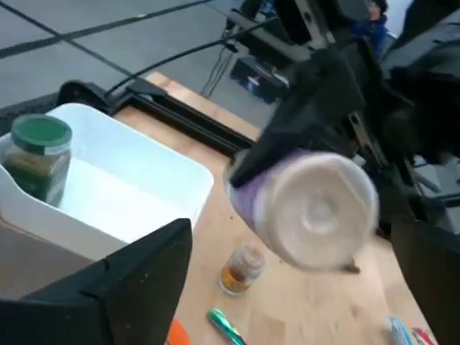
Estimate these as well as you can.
Laterally, the green lid lies away from the gripper tips by 20 centimeters to the left.
In the photo, the small jar at <37, 156> is found to the left of the gripper.
Projected onto the approach axis, the distance from the fingertips to the green lid comes to 17 centimeters.
The forward distance from the fingertips along the approach axis to the small jar at <37, 156> is 17 centimeters.
